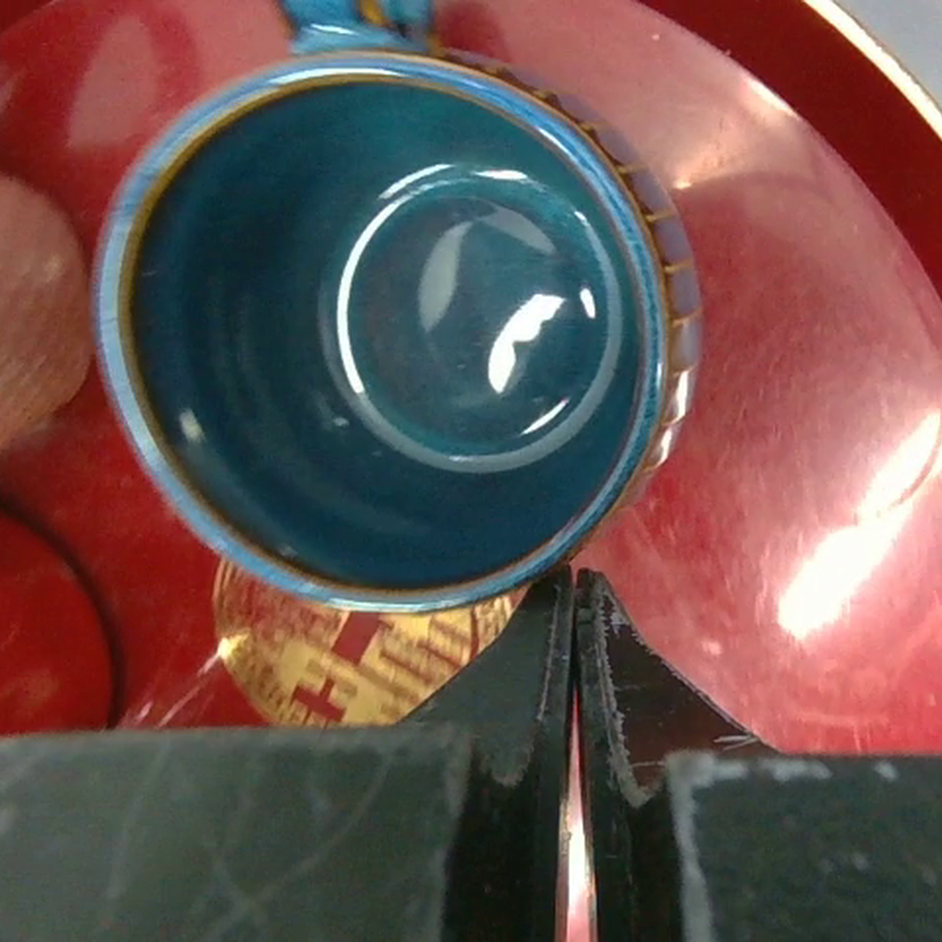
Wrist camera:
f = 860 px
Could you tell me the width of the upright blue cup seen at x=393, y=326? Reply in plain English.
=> 78 millimetres or so.
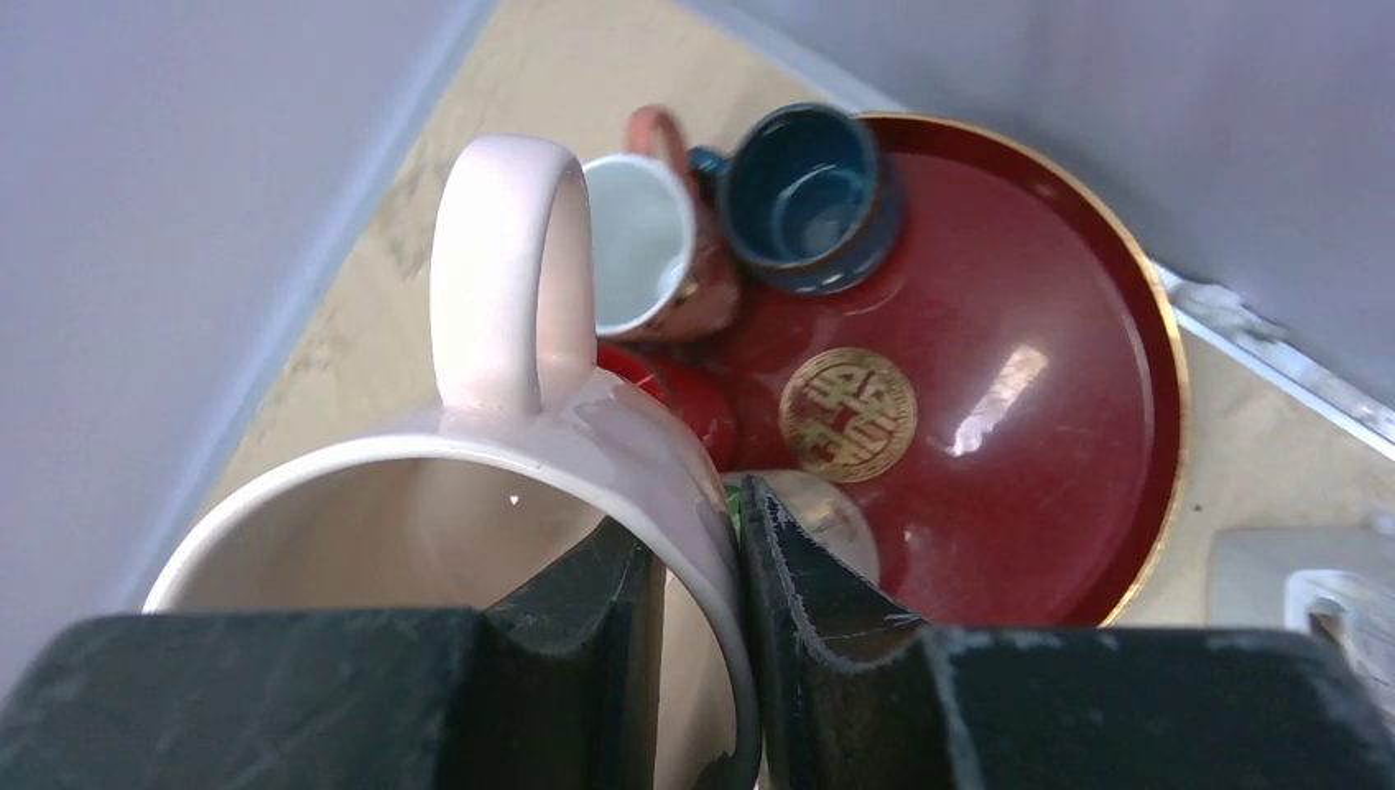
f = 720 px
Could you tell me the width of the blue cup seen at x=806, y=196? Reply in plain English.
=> 79 millimetres or so.
